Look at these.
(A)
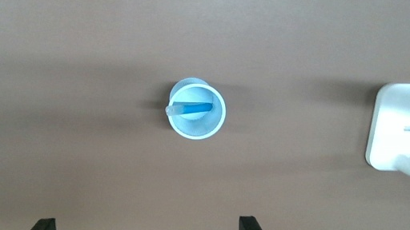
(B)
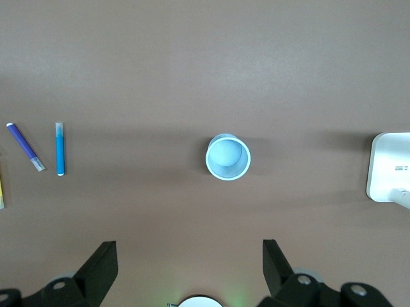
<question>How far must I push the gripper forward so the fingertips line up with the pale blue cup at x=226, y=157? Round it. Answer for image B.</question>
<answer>43 cm</answer>
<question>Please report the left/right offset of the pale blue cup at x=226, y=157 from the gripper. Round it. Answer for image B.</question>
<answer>right by 6 cm</answer>
